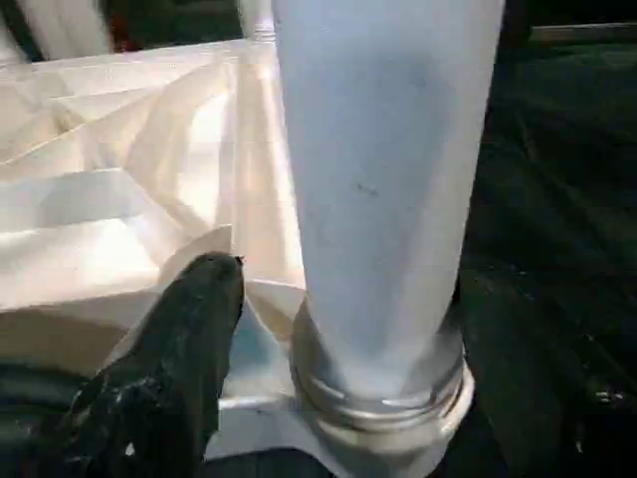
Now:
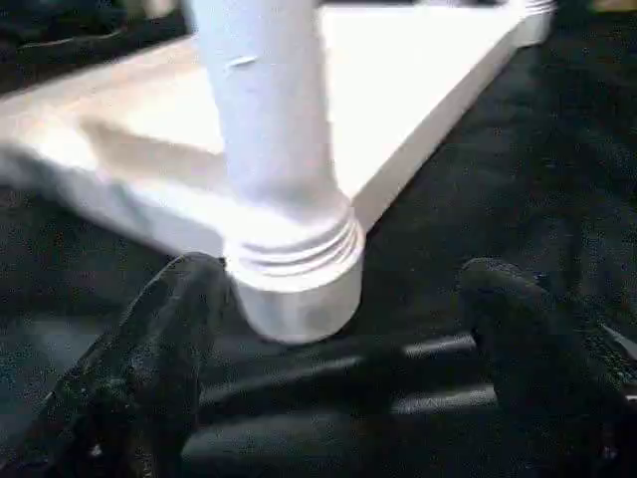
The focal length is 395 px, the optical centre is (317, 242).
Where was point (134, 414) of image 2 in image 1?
on the gripper
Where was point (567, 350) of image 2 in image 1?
on the gripper
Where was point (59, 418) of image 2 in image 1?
on the gripper
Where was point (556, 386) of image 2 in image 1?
on the gripper
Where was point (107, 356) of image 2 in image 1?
on the gripper
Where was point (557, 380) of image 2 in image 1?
on the gripper
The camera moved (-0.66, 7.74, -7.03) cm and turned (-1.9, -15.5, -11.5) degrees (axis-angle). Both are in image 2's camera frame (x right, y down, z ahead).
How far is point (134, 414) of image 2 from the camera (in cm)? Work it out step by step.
Match in image 1: it moves with the camera, so can't triangulate
Depth ~ 6.1 cm
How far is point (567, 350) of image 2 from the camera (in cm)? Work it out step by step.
Match in image 1: it moves with the camera, so can't triangulate
Depth ~ 7.3 cm
